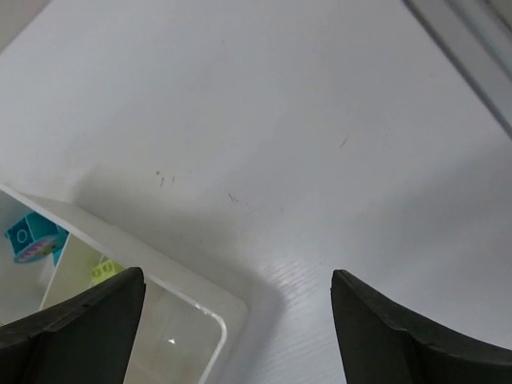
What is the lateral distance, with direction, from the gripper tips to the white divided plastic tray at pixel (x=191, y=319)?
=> 5.8 cm to the left.
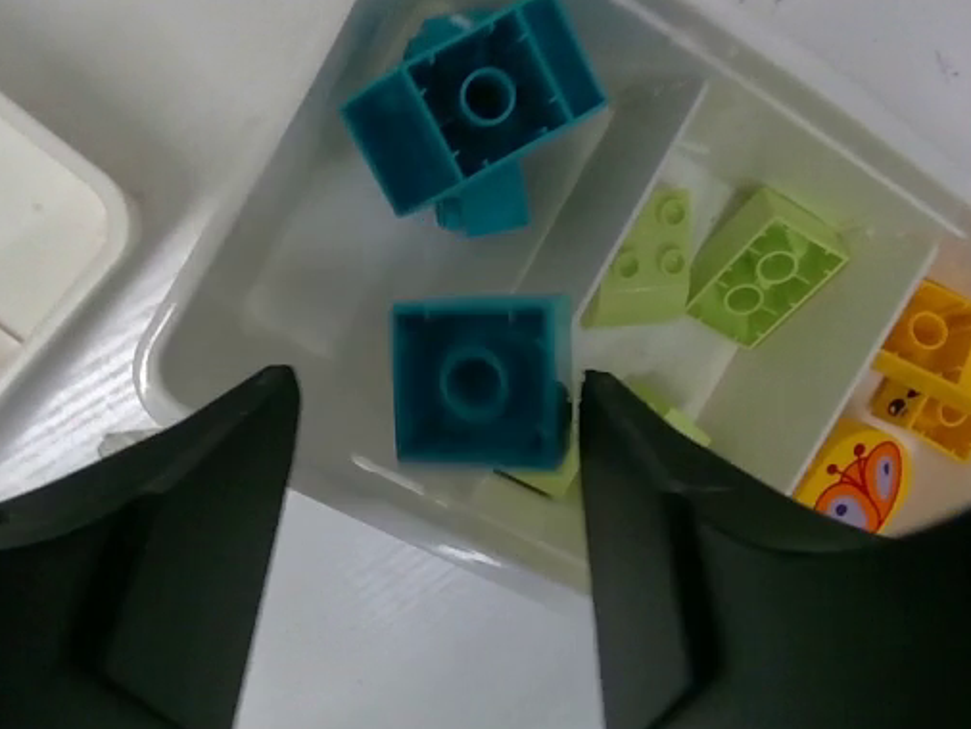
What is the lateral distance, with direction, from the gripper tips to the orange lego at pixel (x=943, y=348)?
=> 17.7 cm to the right.
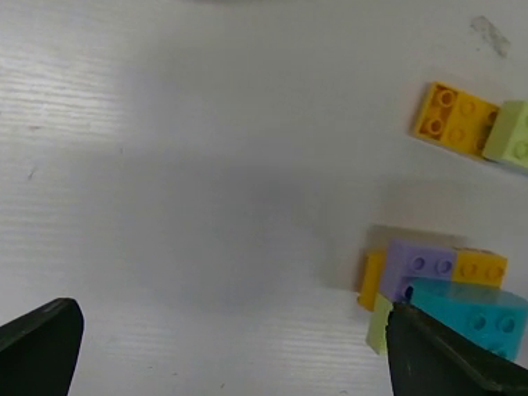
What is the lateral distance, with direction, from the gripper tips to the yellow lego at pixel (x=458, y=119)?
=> 12.6 cm to the right.
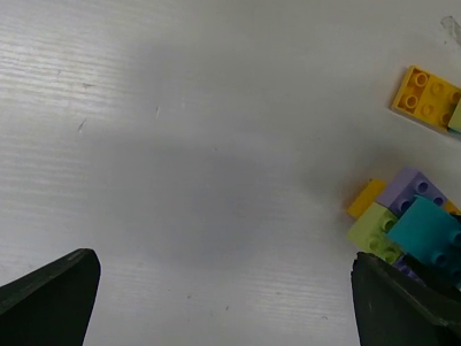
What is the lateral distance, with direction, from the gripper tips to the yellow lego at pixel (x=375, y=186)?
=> 10.6 cm to the right.
